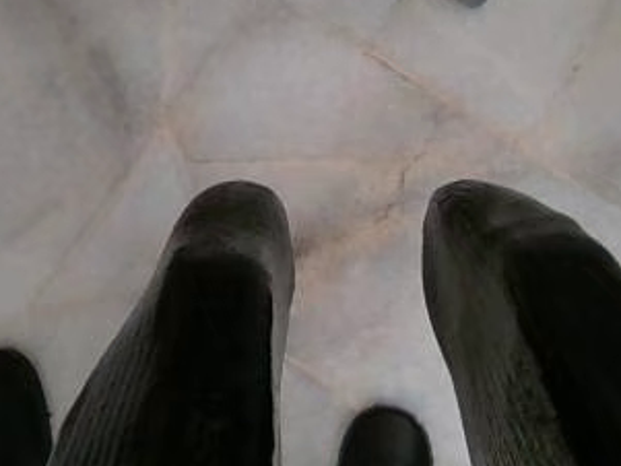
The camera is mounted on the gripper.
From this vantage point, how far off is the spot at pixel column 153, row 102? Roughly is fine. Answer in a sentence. The spot at pixel column 153, row 102 has a depth from the camera of 70 centimetres.
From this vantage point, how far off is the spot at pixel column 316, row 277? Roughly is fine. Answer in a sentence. The spot at pixel column 316, row 277 has a depth from the camera of 68 centimetres.
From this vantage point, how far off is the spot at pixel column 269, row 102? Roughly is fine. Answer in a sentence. The spot at pixel column 269, row 102 has a depth from the camera of 69 centimetres.
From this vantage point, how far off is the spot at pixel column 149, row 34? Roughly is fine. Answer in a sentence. The spot at pixel column 149, row 34 has a depth from the camera of 71 centimetres.
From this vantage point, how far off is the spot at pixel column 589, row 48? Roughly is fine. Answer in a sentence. The spot at pixel column 589, row 48 has a depth from the camera of 68 centimetres.
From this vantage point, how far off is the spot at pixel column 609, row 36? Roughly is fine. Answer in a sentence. The spot at pixel column 609, row 36 has a depth from the camera of 68 centimetres.
